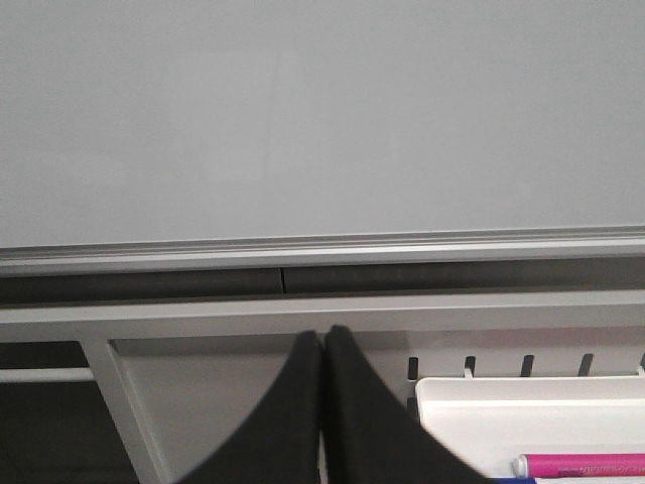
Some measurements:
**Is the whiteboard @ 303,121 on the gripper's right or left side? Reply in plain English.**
Compared with the jaws, the whiteboard @ 303,121 is off to the left.

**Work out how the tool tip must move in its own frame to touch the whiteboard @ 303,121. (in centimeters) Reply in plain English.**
The hand-frame displacement from the fingertips to the whiteboard @ 303,121 is 1.0 centimeters left, 3.3 centimeters up and 16.9 centimeters forward.

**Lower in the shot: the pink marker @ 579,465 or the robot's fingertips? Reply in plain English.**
The pink marker @ 579,465 is lower in the shot.

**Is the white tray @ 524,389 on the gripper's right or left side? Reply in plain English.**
Compared with the jaws, the white tray @ 524,389 is off to the right.

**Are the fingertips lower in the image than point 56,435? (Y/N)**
N.

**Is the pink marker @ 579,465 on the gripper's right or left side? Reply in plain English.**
Compared with the jaws, the pink marker @ 579,465 is off to the right.

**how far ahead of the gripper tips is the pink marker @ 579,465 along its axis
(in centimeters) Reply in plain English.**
The remaining forward travel before the fingers are even with the pink marker @ 579,465 is 14.7 centimeters.

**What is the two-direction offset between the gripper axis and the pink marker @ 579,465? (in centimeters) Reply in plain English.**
To line the gripper up with the pink marker @ 579,465 in its own frame, it should move 16.5 centimeters right and 18.3 centimeters down.

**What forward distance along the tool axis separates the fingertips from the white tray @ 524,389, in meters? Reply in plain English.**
The forward distance from the fingertips along the gripper's pointing direction to the white tray @ 524,389 is 0.197 meters.

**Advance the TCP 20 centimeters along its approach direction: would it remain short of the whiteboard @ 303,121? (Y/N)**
N

